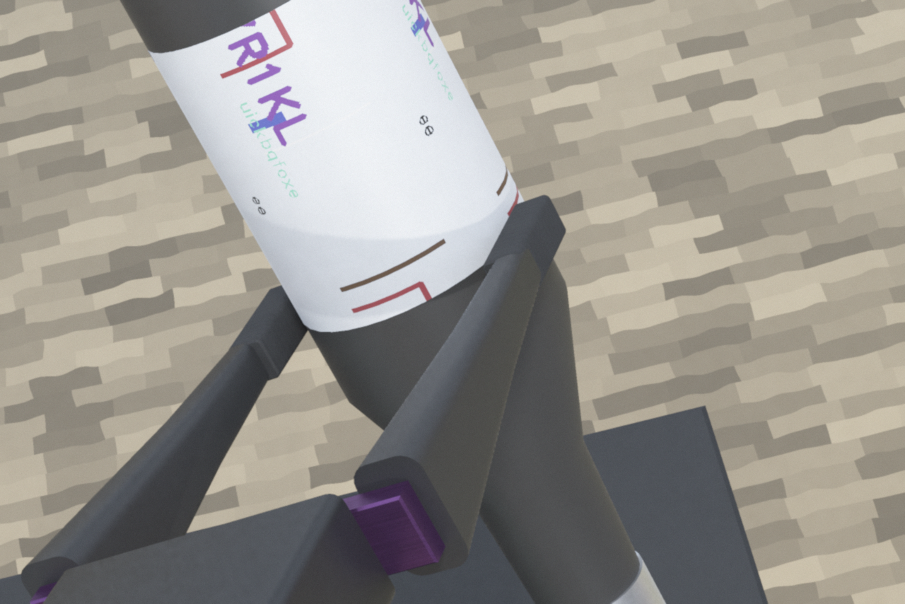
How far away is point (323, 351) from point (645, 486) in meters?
0.273

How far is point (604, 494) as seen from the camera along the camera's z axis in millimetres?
554

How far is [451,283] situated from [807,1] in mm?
1424

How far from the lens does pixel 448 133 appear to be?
50.3 centimetres

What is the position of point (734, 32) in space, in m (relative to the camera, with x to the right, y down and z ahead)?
(0.236, -0.225, 1.868)

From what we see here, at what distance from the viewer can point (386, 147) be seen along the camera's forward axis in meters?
0.494

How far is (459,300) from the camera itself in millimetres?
507

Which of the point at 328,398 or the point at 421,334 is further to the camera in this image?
the point at 328,398

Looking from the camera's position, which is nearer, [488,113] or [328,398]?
[328,398]

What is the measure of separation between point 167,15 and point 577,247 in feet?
4.282

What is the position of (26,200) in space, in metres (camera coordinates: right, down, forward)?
(-0.354, -0.084, 1.856)

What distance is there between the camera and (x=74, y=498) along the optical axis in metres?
1.714

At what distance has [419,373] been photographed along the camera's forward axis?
0.513m

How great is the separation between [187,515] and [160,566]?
0.064 m

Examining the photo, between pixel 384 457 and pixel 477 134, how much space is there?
0.124m

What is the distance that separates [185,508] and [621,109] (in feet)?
4.563

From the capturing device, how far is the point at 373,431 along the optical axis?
1.716 m

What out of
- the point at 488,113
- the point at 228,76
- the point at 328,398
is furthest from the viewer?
the point at 488,113

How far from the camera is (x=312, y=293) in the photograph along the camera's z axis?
51.2cm

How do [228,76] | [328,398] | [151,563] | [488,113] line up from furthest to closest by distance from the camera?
[488,113], [328,398], [228,76], [151,563]

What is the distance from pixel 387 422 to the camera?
0.528m

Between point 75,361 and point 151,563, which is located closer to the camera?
point 151,563

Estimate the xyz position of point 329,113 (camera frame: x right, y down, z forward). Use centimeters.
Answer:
(-2.7, -4.1, 48.8)
